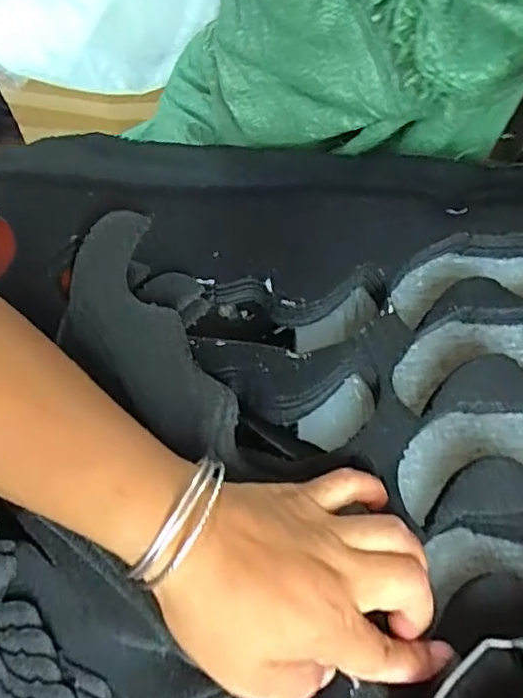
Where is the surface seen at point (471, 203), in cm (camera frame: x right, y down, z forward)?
(14.6, -10.1, 42.3)

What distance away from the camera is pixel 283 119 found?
1.664 ft

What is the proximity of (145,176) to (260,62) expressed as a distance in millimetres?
126

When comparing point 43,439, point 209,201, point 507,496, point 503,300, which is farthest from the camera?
point 209,201

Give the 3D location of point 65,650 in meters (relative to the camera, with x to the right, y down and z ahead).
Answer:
(-0.099, 0.150, 0.329)

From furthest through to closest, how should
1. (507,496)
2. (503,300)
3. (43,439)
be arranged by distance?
(503,300)
(507,496)
(43,439)

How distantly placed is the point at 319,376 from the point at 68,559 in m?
0.170

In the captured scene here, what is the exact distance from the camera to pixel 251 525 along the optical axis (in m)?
0.303

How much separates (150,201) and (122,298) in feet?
0.273

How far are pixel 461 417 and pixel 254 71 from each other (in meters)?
0.306

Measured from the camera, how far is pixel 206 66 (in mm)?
618

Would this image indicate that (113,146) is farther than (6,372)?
Yes

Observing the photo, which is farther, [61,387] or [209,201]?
[209,201]

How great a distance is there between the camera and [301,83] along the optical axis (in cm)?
44.9

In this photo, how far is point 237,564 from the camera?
11.25 inches

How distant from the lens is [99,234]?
38.6cm

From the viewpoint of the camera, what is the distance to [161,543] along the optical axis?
0.917 ft

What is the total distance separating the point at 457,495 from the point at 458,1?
11.12 inches

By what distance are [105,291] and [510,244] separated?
0.885 feet

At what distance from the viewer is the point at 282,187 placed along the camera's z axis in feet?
1.416

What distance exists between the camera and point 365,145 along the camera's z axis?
495mm

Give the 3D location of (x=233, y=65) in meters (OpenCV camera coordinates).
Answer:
(-0.022, -0.228, 0.474)

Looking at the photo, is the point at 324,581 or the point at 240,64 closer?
the point at 324,581
